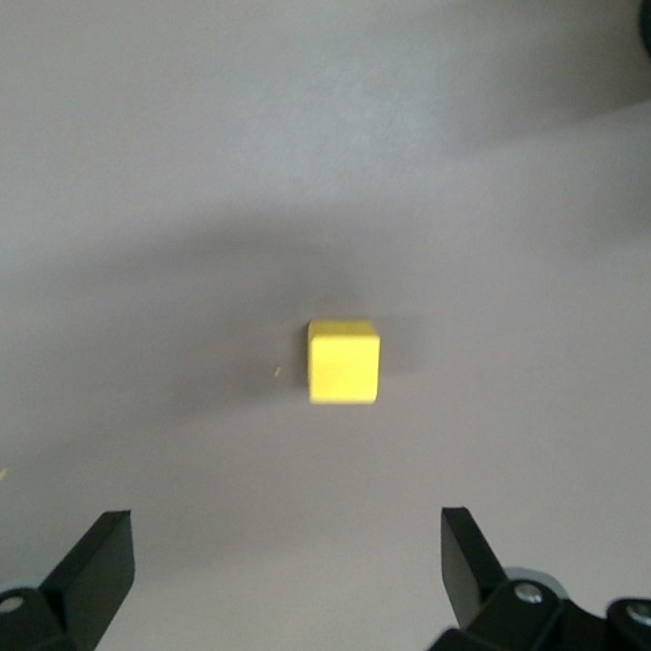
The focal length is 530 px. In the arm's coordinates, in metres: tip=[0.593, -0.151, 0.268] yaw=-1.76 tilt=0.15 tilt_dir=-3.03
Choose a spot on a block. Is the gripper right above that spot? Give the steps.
Block: at (345, 361)
Where the gripper would land: (290, 316)
Error right in the image ≈ 0.040 m
Error up in the image ≈ -0.024 m
Image right, in the arm's axes = (cos(yaw), sin(yaw)) = (cos(-1.76), sin(-1.76)) = (-0.188, -0.982)
Image up, in the arm's axes = (-sin(yaw), cos(yaw)) = (0.982, -0.188)
Move = error right × image right + error up × image up = 0.040 × (-0.188, -0.982) + (-0.024) × (0.982, -0.188) = (-0.031, -0.035) m
Target = tip + move = (0.593, -0.151) + (-0.031, -0.035) = (0.562, -0.186) m
Length of the move = √((-0.031)² + (-0.035)²) = 0.047 m
Lined up (within 0.02 m)? 0.047 ≥ 0.02, so no
